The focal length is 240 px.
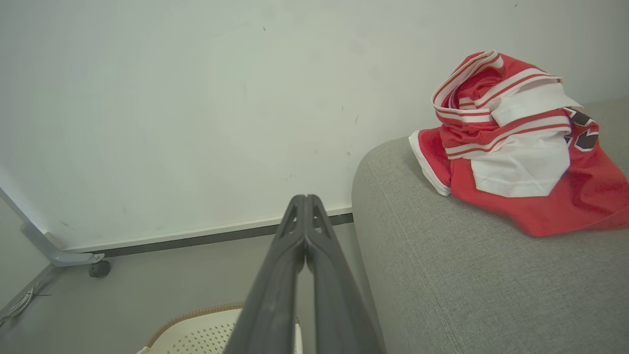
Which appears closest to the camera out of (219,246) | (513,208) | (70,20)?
(513,208)

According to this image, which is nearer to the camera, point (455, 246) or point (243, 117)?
point (455, 246)

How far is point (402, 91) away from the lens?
1.934 ft

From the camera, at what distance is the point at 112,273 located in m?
0.809

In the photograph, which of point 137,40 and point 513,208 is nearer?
point 513,208

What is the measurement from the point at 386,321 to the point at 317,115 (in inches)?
19.55

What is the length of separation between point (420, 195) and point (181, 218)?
763 mm

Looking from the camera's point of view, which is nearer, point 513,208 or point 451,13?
point 513,208

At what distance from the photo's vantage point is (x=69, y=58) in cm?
54.0

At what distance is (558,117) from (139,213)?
102.4 centimetres

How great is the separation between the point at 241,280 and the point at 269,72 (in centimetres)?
58.2

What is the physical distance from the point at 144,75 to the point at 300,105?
1.284 feet

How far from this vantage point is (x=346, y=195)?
751 millimetres

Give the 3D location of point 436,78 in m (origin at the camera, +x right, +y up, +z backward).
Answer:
(0.298, 0.291, -0.572)

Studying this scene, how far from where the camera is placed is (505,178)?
9.86 inches

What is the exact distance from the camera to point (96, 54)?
0.539 meters

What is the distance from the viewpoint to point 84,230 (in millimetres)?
821

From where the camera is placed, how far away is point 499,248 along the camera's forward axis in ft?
0.764

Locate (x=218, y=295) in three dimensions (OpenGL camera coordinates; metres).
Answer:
(-0.280, -0.285, -0.677)

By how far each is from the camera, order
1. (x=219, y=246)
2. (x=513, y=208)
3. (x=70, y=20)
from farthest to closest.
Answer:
(x=219, y=246) > (x=70, y=20) > (x=513, y=208)

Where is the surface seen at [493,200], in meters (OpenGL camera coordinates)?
(0.197, -0.004, -0.258)

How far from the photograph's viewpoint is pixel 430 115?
2.025 ft

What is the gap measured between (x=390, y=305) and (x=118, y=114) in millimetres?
788
